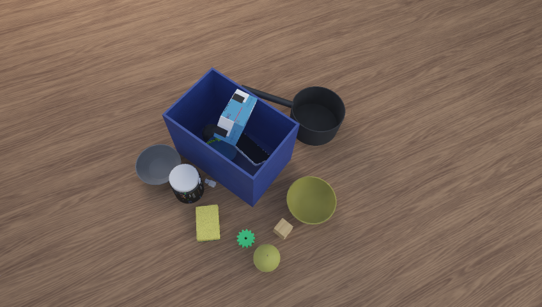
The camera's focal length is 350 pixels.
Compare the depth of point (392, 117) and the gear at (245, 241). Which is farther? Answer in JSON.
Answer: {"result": "point (392, 117)"}
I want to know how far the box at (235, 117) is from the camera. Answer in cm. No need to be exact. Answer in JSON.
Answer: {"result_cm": 88}
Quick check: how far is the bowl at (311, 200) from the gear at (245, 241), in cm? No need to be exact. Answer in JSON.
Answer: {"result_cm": 23}
